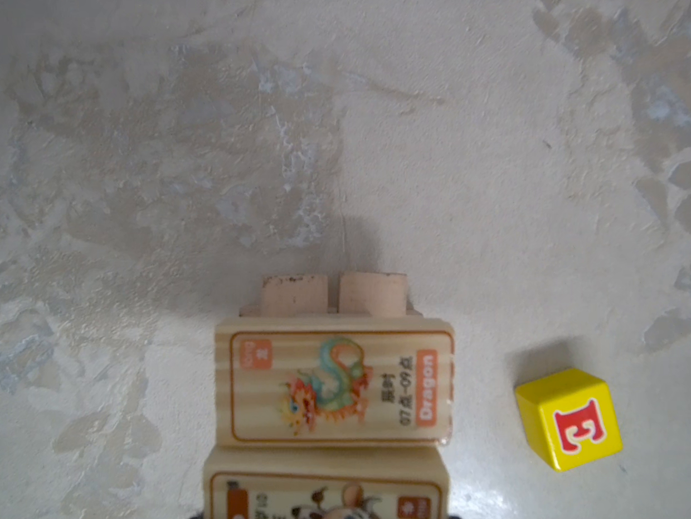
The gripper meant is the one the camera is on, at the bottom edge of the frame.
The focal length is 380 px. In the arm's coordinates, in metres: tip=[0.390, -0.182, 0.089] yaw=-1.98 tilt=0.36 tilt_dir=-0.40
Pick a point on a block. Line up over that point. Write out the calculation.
Block: at (564, 404)
Where the gripper would land: (322, 503)
Offset right in the picture ≈ 0.096 m
Offset up in the picture ≈ 0.002 m
Picture right, in the arm's axes = (cos(yaw), sin(yaw)) = (cos(-1.98), sin(-1.98)) = (-0.398, -0.917)
Picture up, in the arm's axes = (-sin(yaw), cos(yaw)) = (0.917, -0.398)
Move = offset right × picture right + offset up × picture up = 0.096 × (-0.398, -0.917) + 0.002 × (0.917, -0.398) = (-0.036, -0.089) m
Goal = tip + move = (0.390, -0.182) + (-0.036, -0.089) = (0.354, -0.271) m
Distance to move = √((-0.036)² + (-0.089)²) = 0.096 m
Lined up before moving (within 0.02 m)? 0.096 ≥ 0.02, so no
